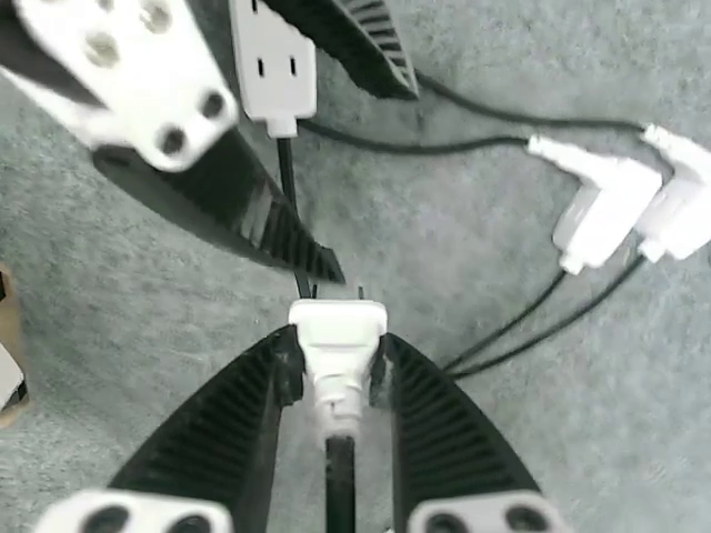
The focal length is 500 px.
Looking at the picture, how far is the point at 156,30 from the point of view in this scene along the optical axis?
0.230ft

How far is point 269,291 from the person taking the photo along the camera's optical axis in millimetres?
244

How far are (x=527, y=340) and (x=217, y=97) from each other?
232 millimetres

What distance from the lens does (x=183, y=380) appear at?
0.843 feet

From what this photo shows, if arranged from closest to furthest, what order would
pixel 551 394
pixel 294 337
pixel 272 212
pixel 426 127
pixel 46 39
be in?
1. pixel 46 39
2. pixel 272 212
3. pixel 294 337
4. pixel 426 127
5. pixel 551 394

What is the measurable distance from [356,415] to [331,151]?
14.1 cm

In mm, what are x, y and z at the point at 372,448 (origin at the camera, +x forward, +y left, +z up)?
(291, -4, -105)

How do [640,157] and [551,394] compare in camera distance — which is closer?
[640,157]

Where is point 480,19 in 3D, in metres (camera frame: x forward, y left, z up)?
(0.207, -0.047, 0.102)

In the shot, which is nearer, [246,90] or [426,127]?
[246,90]

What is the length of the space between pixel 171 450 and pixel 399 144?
6.68 inches

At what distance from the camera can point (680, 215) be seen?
0.243 metres

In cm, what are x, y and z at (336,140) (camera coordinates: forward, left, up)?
(21.9, 1.3, 5.5)

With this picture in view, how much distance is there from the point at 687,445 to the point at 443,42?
0.962 feet

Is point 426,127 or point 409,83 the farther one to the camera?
point 426,127

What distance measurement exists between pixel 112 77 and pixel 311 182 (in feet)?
0.519

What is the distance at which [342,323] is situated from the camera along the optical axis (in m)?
0.124

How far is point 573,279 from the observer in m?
0.261

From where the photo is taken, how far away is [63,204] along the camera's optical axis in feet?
0.709

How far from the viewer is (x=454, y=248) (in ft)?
0.808

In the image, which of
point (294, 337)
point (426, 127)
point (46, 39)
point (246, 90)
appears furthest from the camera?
point (426, 127)

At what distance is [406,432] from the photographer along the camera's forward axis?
94 millimetres

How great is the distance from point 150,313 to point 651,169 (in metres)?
0.250
